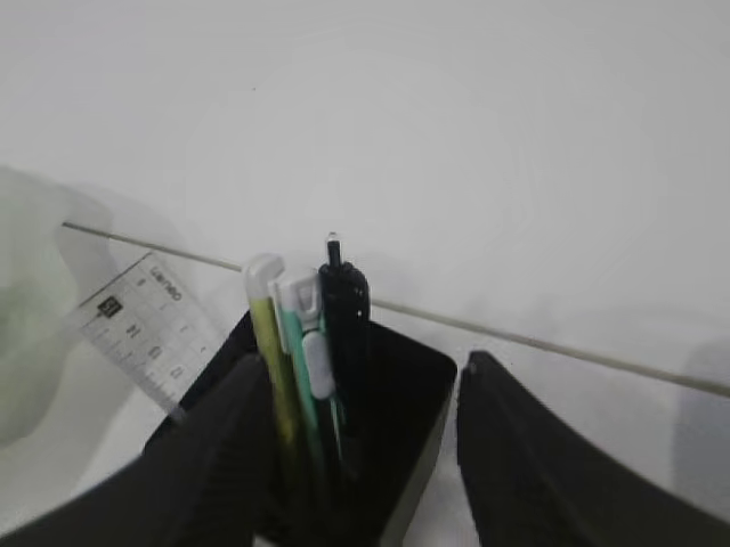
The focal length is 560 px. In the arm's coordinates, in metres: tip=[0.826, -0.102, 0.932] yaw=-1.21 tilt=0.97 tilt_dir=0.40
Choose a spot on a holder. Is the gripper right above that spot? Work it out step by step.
Holder: pixel (400, 455)
Spot straight below the gripper: (372, 449)
Error right in the image ≈ 0.010 m
Error up in the image ≈ -0.003 m
Image right, in the arm's axes = (cos(yaw), sin(yaw)) = (cos(-1.21), sin(-1.21)) = (0.353, -0.936)
Image up, in the arm's axes = (-sin(yaw), cos(yaw)) = (0.936, 0.353)
Move = error right × image right + error up × image up = 0.010 × (0.353, -0.936) + (-0.003) × (0.936, 0.353) = (0.001, -0.010) m
Goal = tip + move = (0.826, -0.102) + (0.001, -0.010) = (0.827, -0.112) m
Distance to move = √(0.001² + (-0.010)²) = 0.010 m
Lined up (within 0.02 m)? 0.010 < 0.02, so yes
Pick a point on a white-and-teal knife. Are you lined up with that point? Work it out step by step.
White-and-teal knife: pixel (305, 341)
Spot straight below the gripper: (372, 449)
Error right in the image ≈ -0.022 m
Error up in the image ≈ 0.031 m
Image right, in the arm's axes = (cos(yaw), sin(yaw)) = (cos(-1.21), sin(-1.21)) = (0.353, -0.936)
Image up, in the arm's axes = (-sin(yaw), cos(yaw)) = (0.936, 0.353)
Move = error right × image right + error up × image up = -0.022 × (0.353, -0.936) + 0.031 × (0.936, 0.353) = (0.021, 0.032) m
Goal = tip + move = (0.826, -0.102) + (0.021, 0.032) = (0.847, -0.070) m
Distance to move = √(0.021² + 0.032²) = 0.038 m
Lined up (within 0.02 m)? 0.038 ≥ 0.02, so no
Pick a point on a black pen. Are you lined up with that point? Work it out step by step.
Black pen: pixel (346, 308)
Spot straight below the gripper: (372, 449)
Error right in the image ≈ -0.007 m
Error up in the image ≈ 0.038 m
Image right, in the arm's axes = (cos(yaw), sin(yaw)) = (cos(-1.21), sin(-1.21)) = (0.353, -0.936)
Image up, in the arm's axes = (-sin(yaw), cos(yaw)) = (0.936, 0.353)
Move = error right × image right + error up × image up = -0.007 × (0.353, -0.936) + 0.038 × (0.936, 0.353) = (0.033, 0.020) m
Goal = tip + move = (0.826, -0.102) + (0.033, 0.020) = (0.859, -0.082) m
Distance to move = √(0.033² + 0.020²) = 0.039 m
Lined up (within 0.02 m)? 0.039 ≥ 0.02, so no
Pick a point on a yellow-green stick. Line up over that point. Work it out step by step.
Yellow-green stick: pixel (267, 341)
Spot straight below the gripper: (372, 449)
Error right in the image ≈ -0.035 m
Error up in the image ≈ 0.032 m
Image right, in the arm's axes = (cos(yaw), sin(yaw)) = (cos(-1.21), sin(-1.21)) = (0.353, -0.936)
Image up, in the arm's axes = (-sin(yaw), cos(yaw)) = (0.936, 0.353)
Move = error right × image right + error up × image up = -0.035 × (0.353, -0.936) + 0.032 × (0.936, 0.353) = (0.018, 0.044) m
Goal = tip + move = (0.826, -0.102) + (0.018, 0.044) = (0.844, -0.058) m
Distance to move = √(0.018² + 0.044²) = 0.048 m
Lined up already (within 0.02 m)? 0.048 ≥ 0.02, so no
